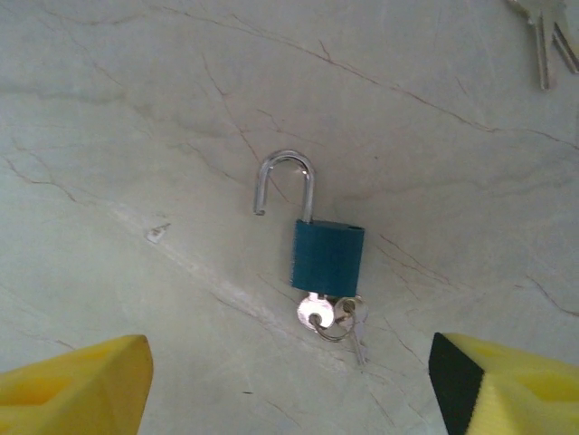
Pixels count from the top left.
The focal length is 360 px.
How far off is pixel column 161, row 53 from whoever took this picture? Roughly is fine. I'd say 13 cm.
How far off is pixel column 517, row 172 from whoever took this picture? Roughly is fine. I'd say 12 cm.
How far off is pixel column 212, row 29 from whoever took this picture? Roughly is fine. I'd say 13 cm.
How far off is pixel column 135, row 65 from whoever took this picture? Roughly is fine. I'd say 13 cm.
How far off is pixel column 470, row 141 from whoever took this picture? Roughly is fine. I'd say 12 cm.
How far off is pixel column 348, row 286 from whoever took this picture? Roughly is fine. I'd say 12 cm.
